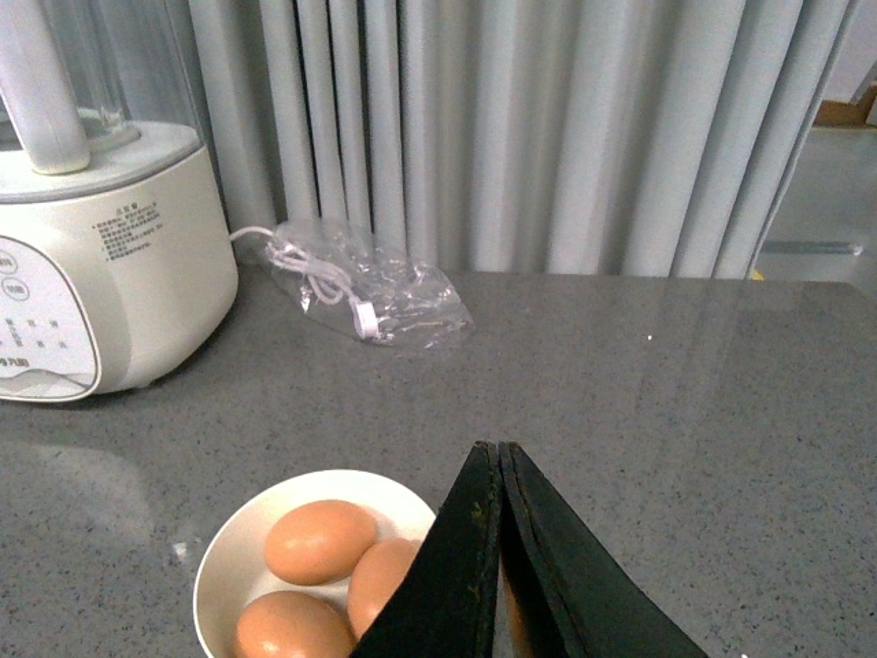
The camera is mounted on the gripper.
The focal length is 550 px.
Could you tell me the width of the egg @ column 318, row 542?
56 mm.

The bowl @ column 233, row 576 — depth?
270 mm.

Let me know the depth of the egg @ column 318, row 542.
274 mm.

